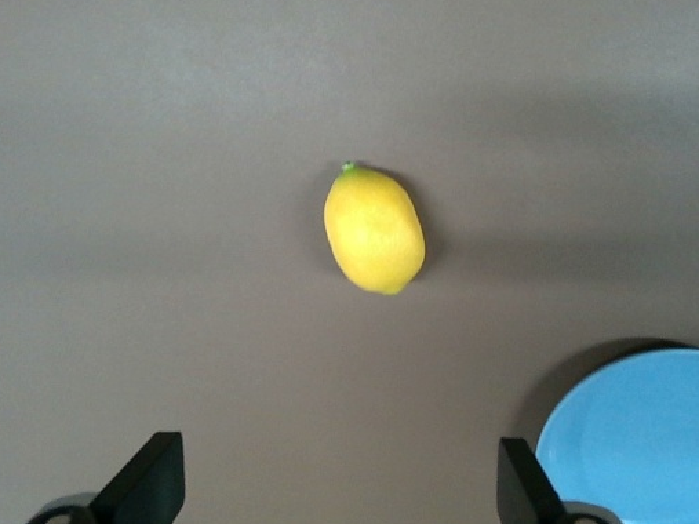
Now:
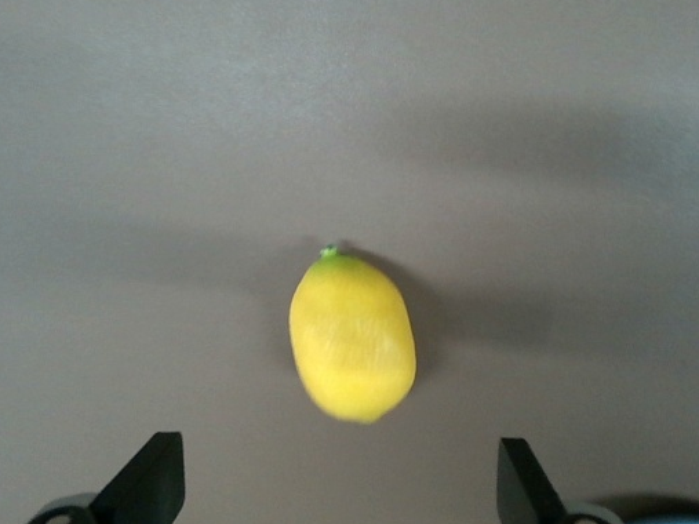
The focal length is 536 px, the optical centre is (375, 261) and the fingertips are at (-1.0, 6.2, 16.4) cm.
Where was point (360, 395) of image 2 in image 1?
[383, 267]
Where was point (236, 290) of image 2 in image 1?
[280, 210]
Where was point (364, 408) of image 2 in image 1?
[387, 280]
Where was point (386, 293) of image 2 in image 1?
[395, 188]
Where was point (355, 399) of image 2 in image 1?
[379, 271]
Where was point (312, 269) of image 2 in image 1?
[337, 180]
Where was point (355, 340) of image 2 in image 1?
[375, 223]
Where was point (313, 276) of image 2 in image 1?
[339, 183]
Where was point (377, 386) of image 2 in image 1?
[395, 260]
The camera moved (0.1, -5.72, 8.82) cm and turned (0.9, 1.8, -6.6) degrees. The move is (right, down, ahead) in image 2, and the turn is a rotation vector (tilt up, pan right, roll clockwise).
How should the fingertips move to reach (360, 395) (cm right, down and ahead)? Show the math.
In image 1: (383, 267)
Lens distortion: small
Corrected for the turn = (383, 267) rotated by (-0.9, -1.8, 6.6) degrees = (365, 275)
Shift in y = 275 − 395 = -120 px
Pixels from centre = 275 − 261 = 14 px
Depth = (focal length × move down − pixels from centre × move ahead) ÷ shift = (536 × (-5.72) − 14 × 8.82) ÷ (-120) = (-3065.92 − 123.48) ÷ (-120) = -3189.4 ÷ (-120) = 26.6 cm
Right of the camera = (x − centre x) × depth ÷ focal length = (360 − 375) × 26.6 ÷ 536 = -0.7 cm
Down from the camera = (y − centre y) × depth ÷ focal length = (395 − 261) × 26.6 ÷ 536 = 6.7 cm
From the fingertips = (right, down, depth) − fingertips = (-0.7, 6.7, 26.6) − (-1.0, 6.2, 16.4) = (0.3, 0.5, 10.2) cm
Would closing now pinch that exact spot? no
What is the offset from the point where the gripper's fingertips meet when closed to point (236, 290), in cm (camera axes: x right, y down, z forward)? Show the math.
In image 1: (280, 210)
Lens distortion: small
Corrected for the turn = (280, 210) rotated by (-0.9, -1.8, 6.6) degrees = (269, 207)
Shift in y = 207 − 290 = -83 px
Pixels from centre = 207 − 261 = -54 px
Depth = (focal length × move down − pixels from centre × move ahead) ÷ shift = (536 × (-5.72) − (-54) × 8.82) ÷ (-83) = (-3065.92 − (-476.28)) ÷ (-83) = -2589.64 ÷ (-83) = 31.2 cm
Right of the camera = (x − centre x) × depth ÷ focal length = (236 − 375) × 31.2 ÷ 536 = -8.1 cm
Down from the camera = (y − centre y) × depth ÷ focal length = (290 − 261) × 31.2 ÷ 536 = 1.7 cm
From the fingertips = (right, down, depth) − fingertips = (-8.1, 1.7, 31.2) − (-1.0, 6.2, 16.4) = (-7.1, -4.5, 14.8) cm
Would closing now pinch that exact spot? no
